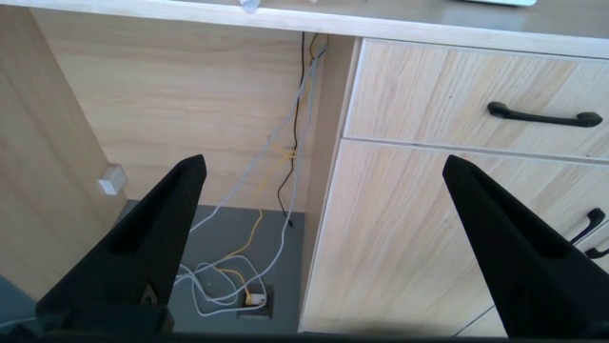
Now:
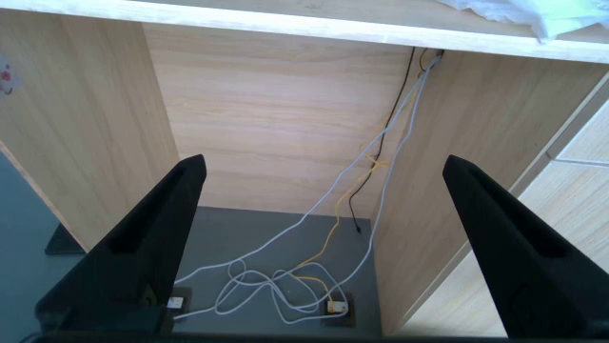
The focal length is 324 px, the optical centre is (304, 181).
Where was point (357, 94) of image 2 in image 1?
[261, 84]
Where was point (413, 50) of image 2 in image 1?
[303, 36]
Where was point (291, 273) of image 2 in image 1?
[214, 266]
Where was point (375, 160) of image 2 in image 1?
[291, 151]
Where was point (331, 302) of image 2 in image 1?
[249, 294]
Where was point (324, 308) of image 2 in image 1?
[243, 300]
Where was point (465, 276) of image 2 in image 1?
[329, 265]
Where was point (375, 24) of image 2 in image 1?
out of view
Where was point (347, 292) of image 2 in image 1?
[268, 285]
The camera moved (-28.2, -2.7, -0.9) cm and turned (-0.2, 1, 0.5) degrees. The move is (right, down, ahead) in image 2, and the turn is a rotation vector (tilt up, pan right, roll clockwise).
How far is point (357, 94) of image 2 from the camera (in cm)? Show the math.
Match in image 1: (261, 84)
Lens distortion: small
With the camera's turn undone = (261, 84) rotated by (0.2, -1, -0.5) degrees = (254, 83)
Parallax in x = 254 - 357 = -103 px
Pixels from centre = 254 - 304 = -50 px
Depth = (focal length * move right - pixels from centre * move ahead) / parallax = (324 * (-28.2) - (-50) * (-0.9)) / (-103) = (-9136.8 - 45) / (-103) = -9181.8 / (-103) = 89.1 cm
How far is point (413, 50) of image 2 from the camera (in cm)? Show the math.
Match in image 1: (303, 36)
Lens distortion: small
With the camera's turn undone = (303, 36) rotated by (0.2, -1, -0.5) degrees = (296, 35)
Parallax in x = 296 - 413 = -117 px
Pixels from centre = 296 - 304 = -8 px
Depth = (focal length * move right - pixels from centre * move ahead) / parallax = (324 * (-28.2) - (-8) * (-0.9)) / (-117) = (-9136.8 - 7.2) / (-117) = -9144 / (-117) = 78.2 cm
